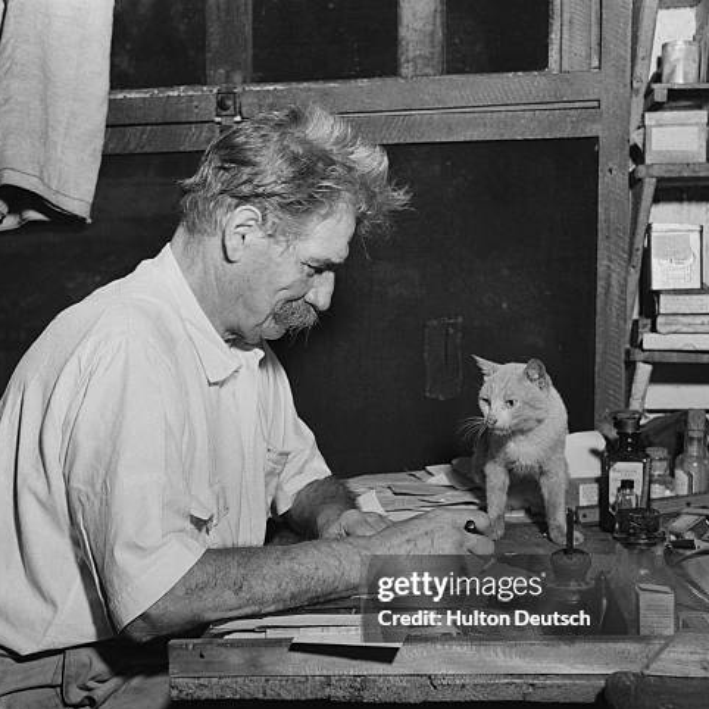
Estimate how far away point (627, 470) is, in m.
2.46
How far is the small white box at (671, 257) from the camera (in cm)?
321.3
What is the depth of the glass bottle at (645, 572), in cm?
182.6
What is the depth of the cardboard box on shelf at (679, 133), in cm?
316.6
